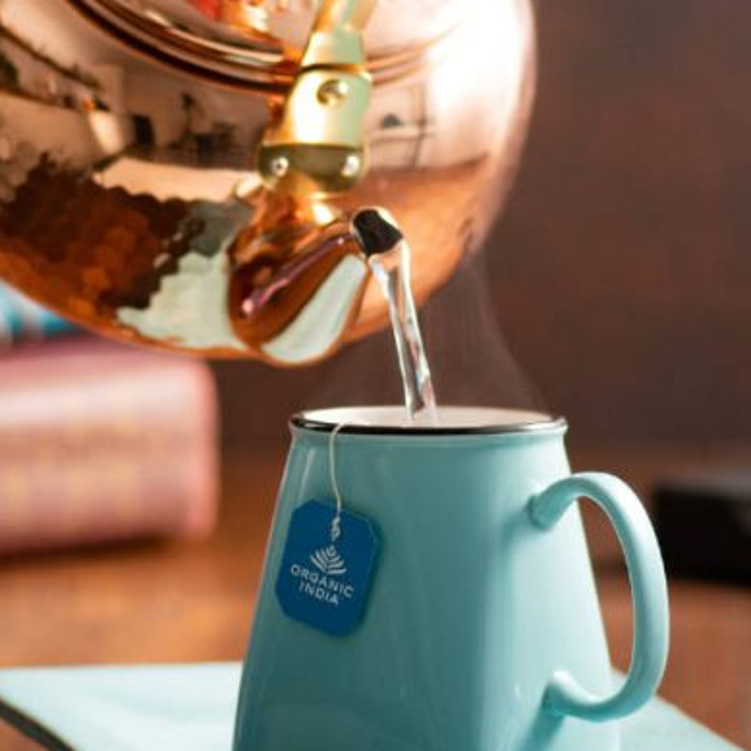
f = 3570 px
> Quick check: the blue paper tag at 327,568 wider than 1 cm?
yes
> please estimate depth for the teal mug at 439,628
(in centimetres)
78.2
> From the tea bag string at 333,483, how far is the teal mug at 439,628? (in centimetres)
4.1
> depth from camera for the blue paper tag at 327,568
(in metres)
0.792
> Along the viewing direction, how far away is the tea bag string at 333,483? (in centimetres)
79.6
